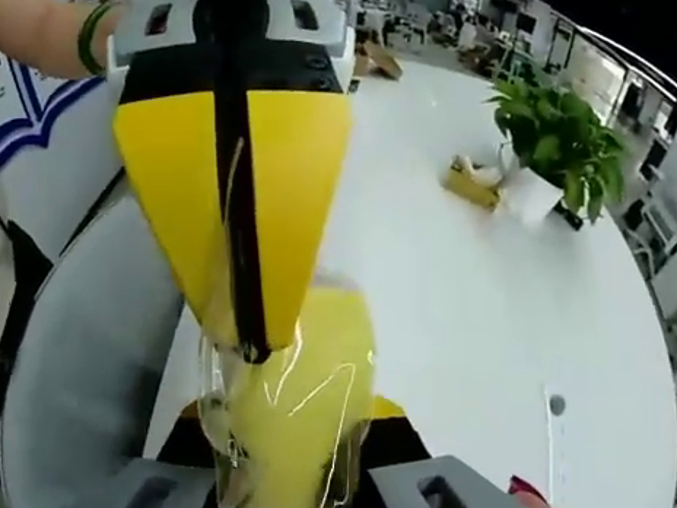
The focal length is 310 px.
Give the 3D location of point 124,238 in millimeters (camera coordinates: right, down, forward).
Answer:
(-279, -21, 335)

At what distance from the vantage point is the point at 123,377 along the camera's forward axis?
311mm

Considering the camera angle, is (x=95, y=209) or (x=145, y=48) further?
(x=95, y=209)

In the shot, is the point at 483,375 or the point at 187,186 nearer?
the point at 187,186

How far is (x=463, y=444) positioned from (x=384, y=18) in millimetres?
5804

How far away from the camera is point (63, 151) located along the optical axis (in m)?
1.08

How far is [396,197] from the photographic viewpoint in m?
0.62

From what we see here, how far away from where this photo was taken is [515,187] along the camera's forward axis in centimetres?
59.7

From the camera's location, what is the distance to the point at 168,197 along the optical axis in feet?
0.18

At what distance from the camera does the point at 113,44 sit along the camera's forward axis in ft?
0.18

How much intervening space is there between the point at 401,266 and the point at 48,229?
5.702ft

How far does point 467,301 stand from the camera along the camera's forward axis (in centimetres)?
48.0

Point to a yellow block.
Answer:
[289,469]

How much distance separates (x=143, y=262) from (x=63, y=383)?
8.04 inches

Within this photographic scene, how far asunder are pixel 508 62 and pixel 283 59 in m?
5.84

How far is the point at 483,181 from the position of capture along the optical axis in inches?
23.82

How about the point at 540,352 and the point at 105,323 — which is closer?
the point at 105,323

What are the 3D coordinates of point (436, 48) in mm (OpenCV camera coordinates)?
(1957, -3709, 4551)
